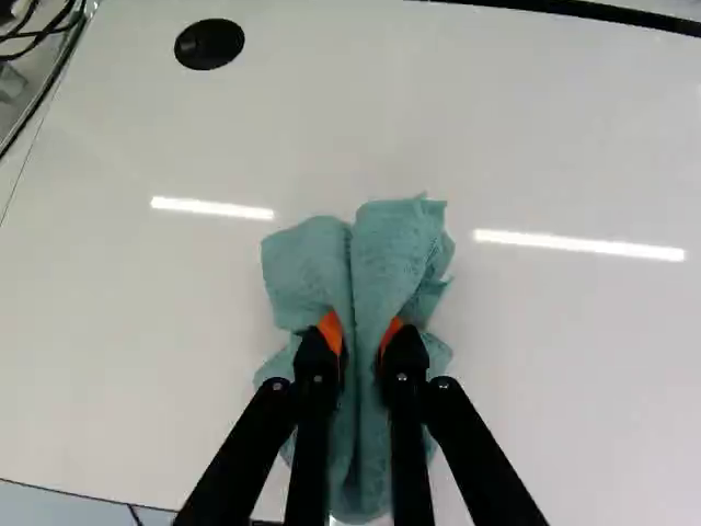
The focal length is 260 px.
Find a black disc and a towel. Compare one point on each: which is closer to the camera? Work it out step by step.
Black disc: pixel (208, 45), depth ~ 31.5 cm
Towel: pixel (383, 256), depth ~ 15.6 cm
Depths: 15.6 < 31.5
Closer to the camera: towel
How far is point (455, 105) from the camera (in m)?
0.300
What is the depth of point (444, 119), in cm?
29.5
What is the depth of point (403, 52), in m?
0.316
